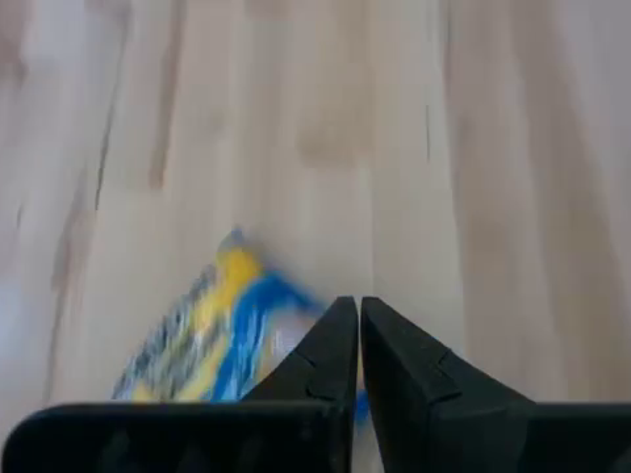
[request] Does the camera see the surface at <83, 92> at a greater distance than the surface at <24, 330>?
[reply] Yes
[request] Could you estimate how far the surface at <442, 447> is from the camera? [mm] A rough figure will do.
[reply] 53 millimeters
[request] Which is closest to the camera between the surface at <502, 313> and the surface at <40, 57>?
[reply] The surface at <502, 313>
[request] Estimate how far from the lens the surface at <140, 172> is. [mm] A rough figure will do.
[reply] 276 millimeters
[request] Give me the range from the camera to the surface at <100, 205>. [mm] A rough figure will do.
[reply] 274 millimeters
[request] Give the 3D distance separating the surface at <442, 447> and the surface at <100, 205>. [mm] A rough figure will do.
[reply] 273 millimeters
